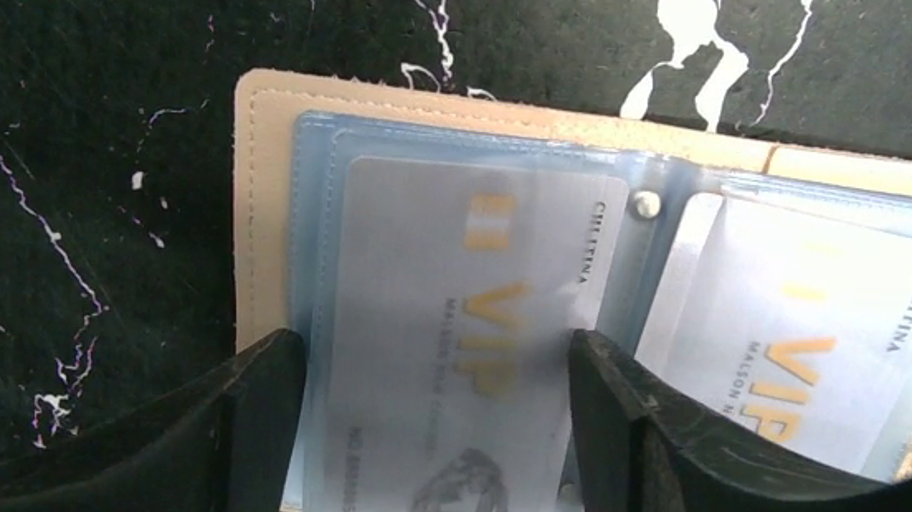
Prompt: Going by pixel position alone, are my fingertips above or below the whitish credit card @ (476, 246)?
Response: Below

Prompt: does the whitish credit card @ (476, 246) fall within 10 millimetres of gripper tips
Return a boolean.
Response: False

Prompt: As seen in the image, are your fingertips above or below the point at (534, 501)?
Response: Above

